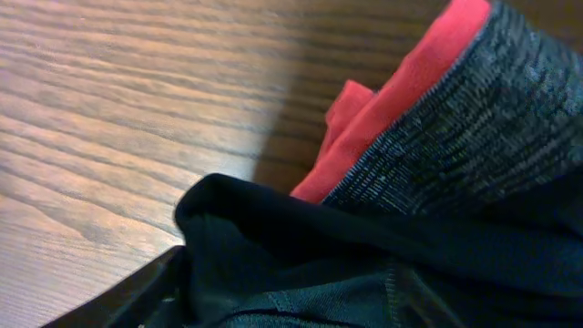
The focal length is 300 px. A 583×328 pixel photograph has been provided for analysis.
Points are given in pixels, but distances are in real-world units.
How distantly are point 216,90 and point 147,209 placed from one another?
0.240 ft

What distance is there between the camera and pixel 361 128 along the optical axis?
0.096m

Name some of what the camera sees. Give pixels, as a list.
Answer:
- grey waistband [474,128]

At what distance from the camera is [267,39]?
125 mm

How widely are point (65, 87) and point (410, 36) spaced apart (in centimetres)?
16.6

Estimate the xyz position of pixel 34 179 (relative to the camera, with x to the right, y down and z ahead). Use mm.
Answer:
(-144, 10, 165)

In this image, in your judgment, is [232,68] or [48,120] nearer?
[232,68]

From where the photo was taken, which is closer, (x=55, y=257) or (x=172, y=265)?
(x=172, y=265)

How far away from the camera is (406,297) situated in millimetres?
78

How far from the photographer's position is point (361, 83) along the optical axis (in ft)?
0.397

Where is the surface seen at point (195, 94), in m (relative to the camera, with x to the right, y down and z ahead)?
(-0.043, -0.032, 0.136)

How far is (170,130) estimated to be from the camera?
0.467 feet

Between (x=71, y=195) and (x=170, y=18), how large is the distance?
111 millimetres

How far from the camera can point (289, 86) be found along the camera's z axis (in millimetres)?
127

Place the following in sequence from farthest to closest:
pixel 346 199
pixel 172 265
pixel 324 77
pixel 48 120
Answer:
pixel 48 120 > pixel 324 77 > pixel 346 199 > pixel 172 265

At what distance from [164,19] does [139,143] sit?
60mm

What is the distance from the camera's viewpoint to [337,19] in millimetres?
118

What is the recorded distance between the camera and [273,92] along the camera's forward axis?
0.129 meters
